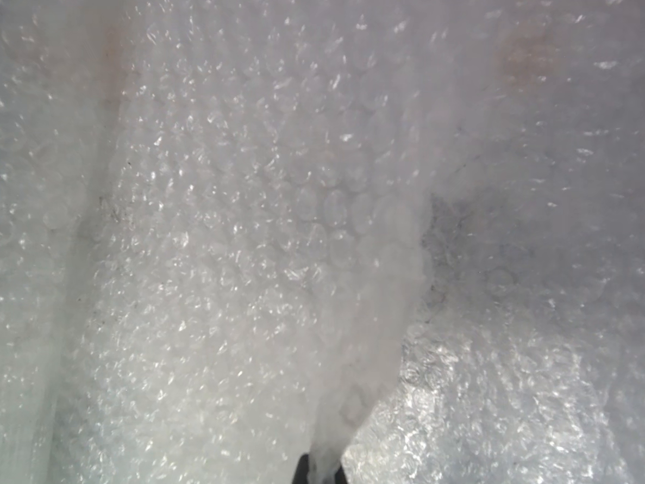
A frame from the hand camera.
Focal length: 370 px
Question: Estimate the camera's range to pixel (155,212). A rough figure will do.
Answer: approximately 17 centimetres

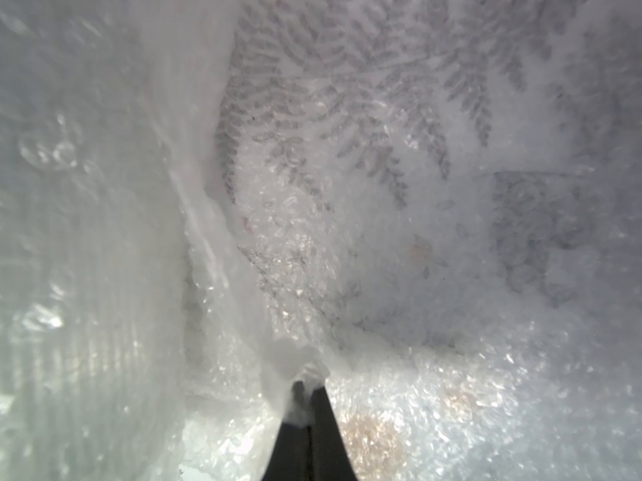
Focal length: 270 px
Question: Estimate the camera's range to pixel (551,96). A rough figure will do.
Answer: approximately 10 centimetres

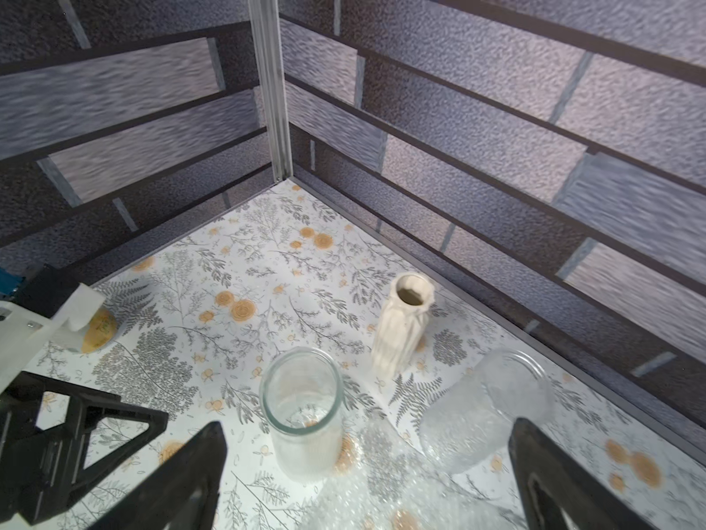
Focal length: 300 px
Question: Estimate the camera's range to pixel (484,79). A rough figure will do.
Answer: approximately 38 centimetres

